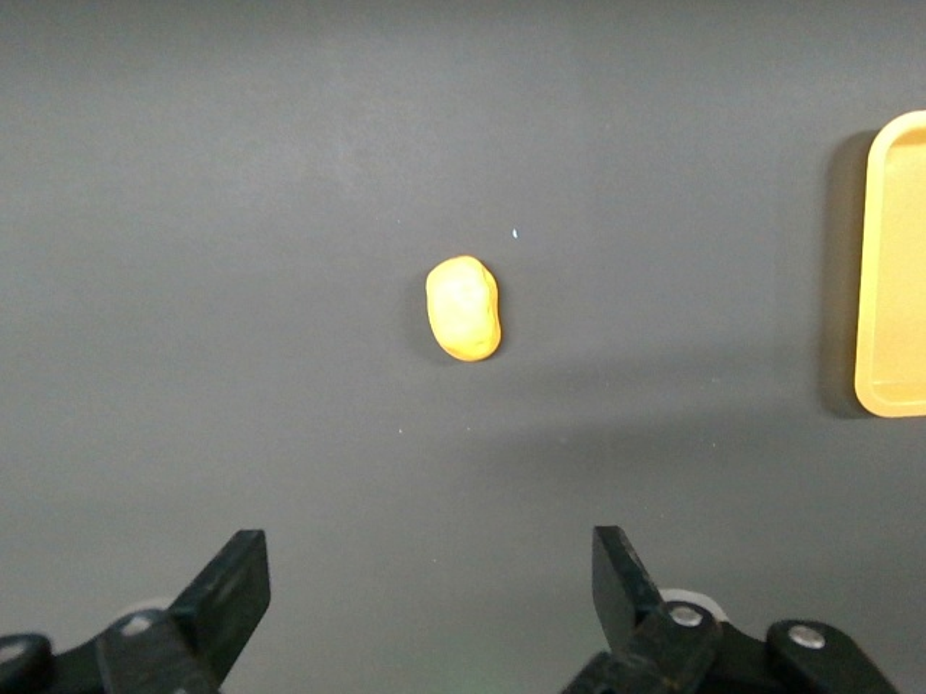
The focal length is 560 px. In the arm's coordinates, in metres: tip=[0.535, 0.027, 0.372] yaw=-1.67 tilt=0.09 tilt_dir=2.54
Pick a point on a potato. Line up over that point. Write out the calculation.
Potato: pixel (463, 308)
Spot straight below the gripper: (472, 359)
Offset right in the picture ≈ -0.006 m
Offset up in the picture ≈ 0.048 m
Picture right, in the arm's axes = (cos(yaw), sin(yaw)) = (cos(-1.67), sin(-1.67)) = (-0.099, -0.995)
Picture up, in the arm's axes = (-sin(yaw), cos(yaw)) = (0.995, -0.099)
Move = offset right × picture right + offset up × picture up = -0.006 × (-0.099, -0.995) + 0.048 × (0.995, -0.099) = (0.048, 0.001) m
Goal = tip + move = (0.535, 0.027) + (0.048, 0.001) = (0.583, 0.028) m
Distance to move = √(0.048² + 0.001²) = 0.048 m
Already lined up (within 0.02 m)? 0.048 ≥ 0.02, so no
